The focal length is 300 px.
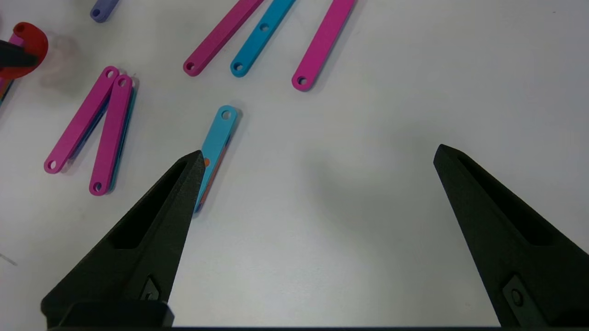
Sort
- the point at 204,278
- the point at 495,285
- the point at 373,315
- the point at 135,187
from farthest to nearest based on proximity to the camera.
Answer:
1. the point at 135,187
2. the point at 204,278
3. the point at 373,315
4. the point at 495,285

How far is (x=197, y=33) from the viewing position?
1.078 ft

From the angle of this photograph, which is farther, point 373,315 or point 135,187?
point 135,187

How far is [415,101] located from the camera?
280mm

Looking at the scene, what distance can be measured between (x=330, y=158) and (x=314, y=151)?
0.056 feet

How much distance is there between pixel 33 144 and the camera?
0.330m

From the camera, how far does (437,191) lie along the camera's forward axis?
0.261 m

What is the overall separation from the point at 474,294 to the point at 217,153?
0.824 ft

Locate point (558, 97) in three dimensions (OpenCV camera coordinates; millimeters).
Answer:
(233, -64, 264)

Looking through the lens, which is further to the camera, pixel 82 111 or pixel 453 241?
pixel 82 111

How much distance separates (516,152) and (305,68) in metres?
0.203

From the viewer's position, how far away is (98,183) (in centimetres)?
30.0

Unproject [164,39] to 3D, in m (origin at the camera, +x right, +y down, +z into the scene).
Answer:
(-0.148, -0.146, 0.333)

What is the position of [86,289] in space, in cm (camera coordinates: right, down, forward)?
(-4.7, 2.7, 6.6)

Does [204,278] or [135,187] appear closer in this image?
[204,278]

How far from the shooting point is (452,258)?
248 mm

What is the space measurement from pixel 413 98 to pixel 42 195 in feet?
1.291

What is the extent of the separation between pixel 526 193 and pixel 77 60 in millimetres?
482

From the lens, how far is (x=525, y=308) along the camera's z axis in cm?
7.3

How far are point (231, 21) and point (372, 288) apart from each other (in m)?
0.296

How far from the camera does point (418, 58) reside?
0.288 m

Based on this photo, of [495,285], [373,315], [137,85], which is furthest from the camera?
[137,85]

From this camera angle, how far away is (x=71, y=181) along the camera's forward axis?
1.030 ft
